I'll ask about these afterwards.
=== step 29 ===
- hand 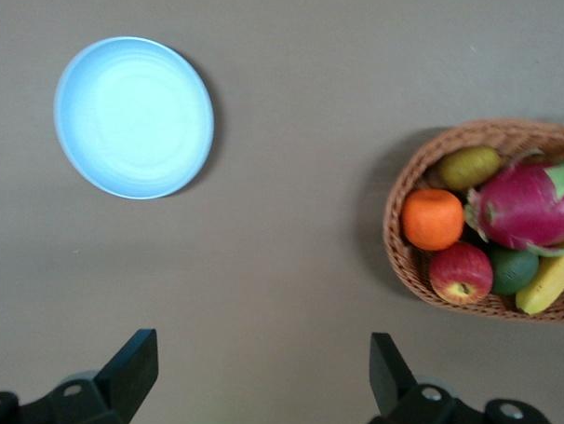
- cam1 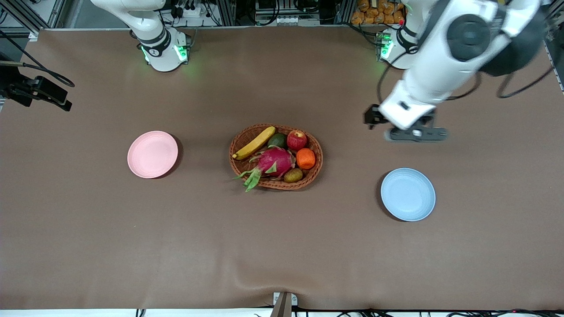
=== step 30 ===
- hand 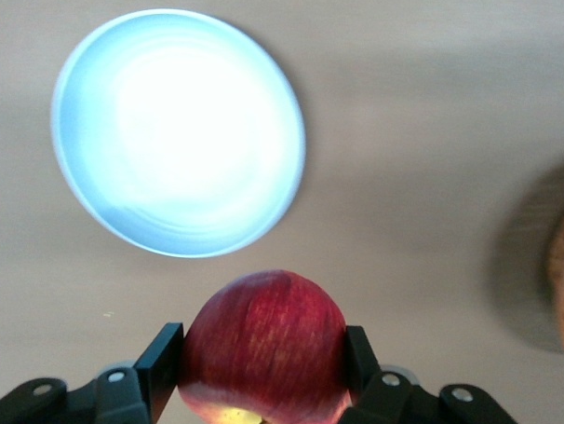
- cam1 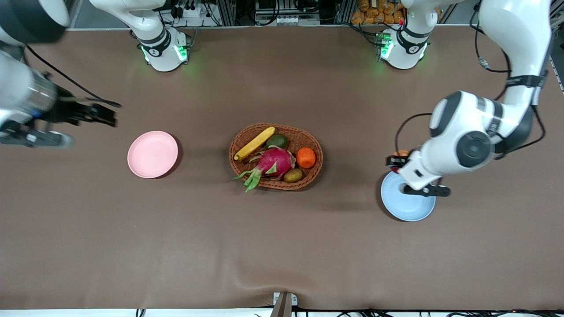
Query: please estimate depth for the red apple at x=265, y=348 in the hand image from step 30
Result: 12.4 cm
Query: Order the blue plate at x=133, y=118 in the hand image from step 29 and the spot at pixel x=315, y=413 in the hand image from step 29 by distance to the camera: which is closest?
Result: the blue plate at x=133, y=118 in the hand image from step 29
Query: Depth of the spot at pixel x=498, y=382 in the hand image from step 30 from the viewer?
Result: 41.6 cm
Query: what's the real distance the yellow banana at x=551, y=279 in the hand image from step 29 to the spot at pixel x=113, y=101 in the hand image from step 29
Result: 60.5 cm
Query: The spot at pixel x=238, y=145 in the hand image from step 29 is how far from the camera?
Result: 48.5 cm
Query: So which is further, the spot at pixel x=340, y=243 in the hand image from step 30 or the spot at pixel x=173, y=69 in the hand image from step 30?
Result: the spot at pixel x=340, y=243 in the hand image from step 30
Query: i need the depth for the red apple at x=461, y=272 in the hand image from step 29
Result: 41.3 cm
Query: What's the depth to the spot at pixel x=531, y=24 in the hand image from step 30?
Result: 27.7 cm
